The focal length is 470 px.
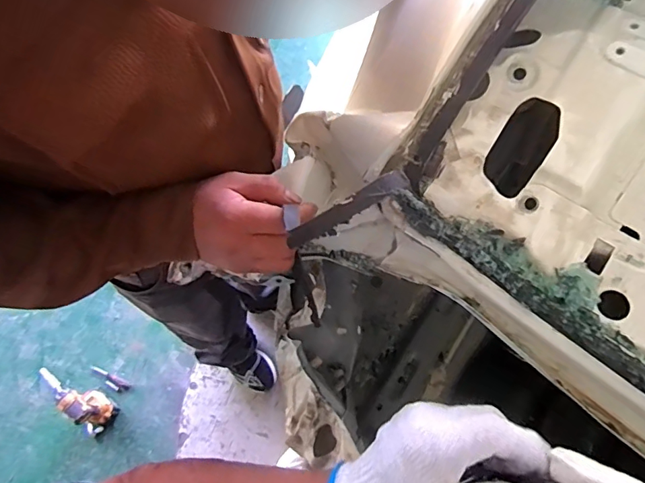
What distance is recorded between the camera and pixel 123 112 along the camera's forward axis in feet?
0.98

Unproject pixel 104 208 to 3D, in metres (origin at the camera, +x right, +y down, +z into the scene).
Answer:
(-0.189, -0.029, 0.410)

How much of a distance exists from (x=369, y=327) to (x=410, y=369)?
0.363ft

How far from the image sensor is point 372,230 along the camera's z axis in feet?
1.68

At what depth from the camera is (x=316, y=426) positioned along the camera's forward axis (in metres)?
0.81

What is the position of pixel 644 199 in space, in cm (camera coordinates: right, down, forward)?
(26.7, -3.5, 39.3)

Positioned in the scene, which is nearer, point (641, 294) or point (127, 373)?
point (641, 294)

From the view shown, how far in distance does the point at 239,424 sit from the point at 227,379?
13.6 centimetres

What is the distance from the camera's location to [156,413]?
1566mm

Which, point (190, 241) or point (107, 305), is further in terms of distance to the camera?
point (107, 305)

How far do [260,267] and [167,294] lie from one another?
34.5 centimetres

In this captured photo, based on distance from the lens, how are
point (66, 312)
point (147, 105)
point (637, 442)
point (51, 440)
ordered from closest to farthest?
1. point (147, 105)
2. point (637, 442)
3. point (51, 440)
4. point (66, 312)

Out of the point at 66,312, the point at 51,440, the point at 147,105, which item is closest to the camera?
the point at 147,105

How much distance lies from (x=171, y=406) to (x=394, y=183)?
1476 mm

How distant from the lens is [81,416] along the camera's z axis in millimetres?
1318

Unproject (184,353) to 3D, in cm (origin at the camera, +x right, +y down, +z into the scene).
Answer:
(-48.4, 39.4, 166.5)

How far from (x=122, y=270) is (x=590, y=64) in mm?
445

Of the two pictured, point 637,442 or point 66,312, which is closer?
point 637,442

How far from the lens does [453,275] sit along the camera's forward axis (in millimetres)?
437

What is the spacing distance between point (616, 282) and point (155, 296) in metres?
0.60

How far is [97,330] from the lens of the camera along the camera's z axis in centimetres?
165.5

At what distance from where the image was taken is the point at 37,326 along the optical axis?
1.63 m

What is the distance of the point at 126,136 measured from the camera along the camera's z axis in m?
0.32
